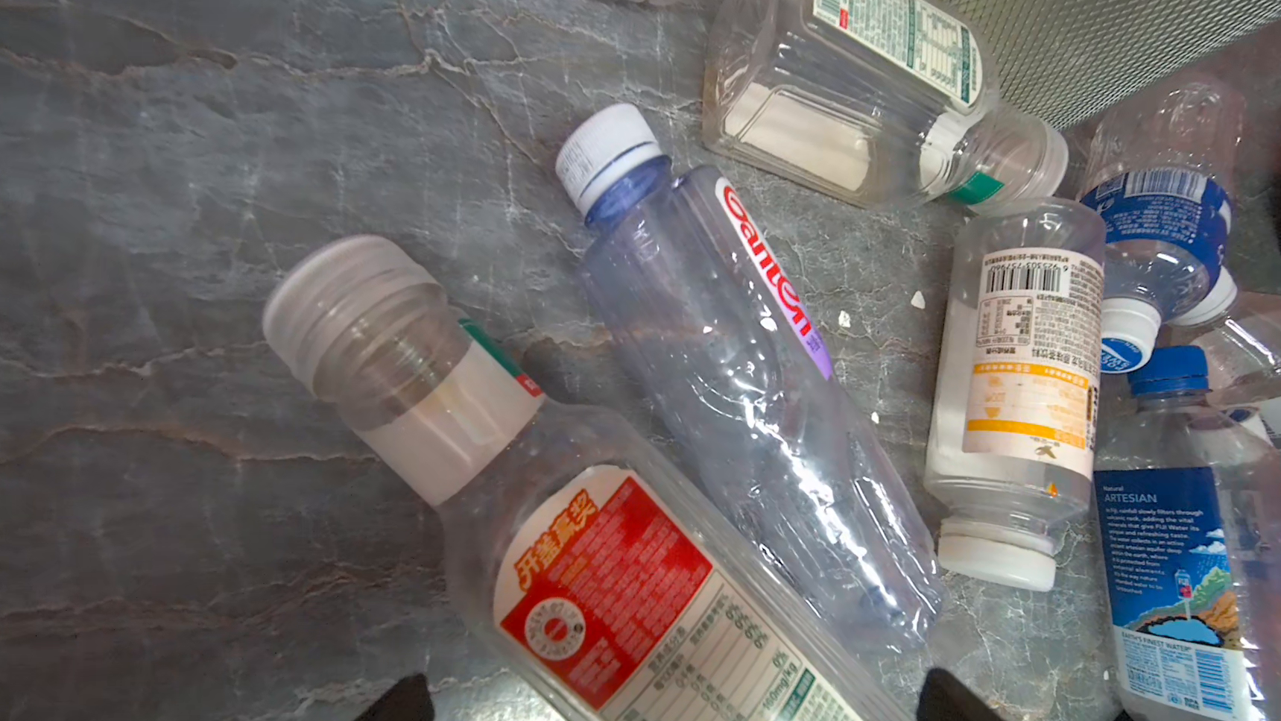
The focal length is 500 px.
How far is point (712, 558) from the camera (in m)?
0.120
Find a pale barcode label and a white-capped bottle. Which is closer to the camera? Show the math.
Pale barcode label: pixel (1179, 183), depth ~ 23.7 cm
White-capped bottle: pixel (1019, 363), depth ~ 19.4 cm
Depths: 19.4 < 23.7
Closer to the camera: white-capped bottle
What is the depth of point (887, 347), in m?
0.236
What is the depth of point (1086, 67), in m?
0.212
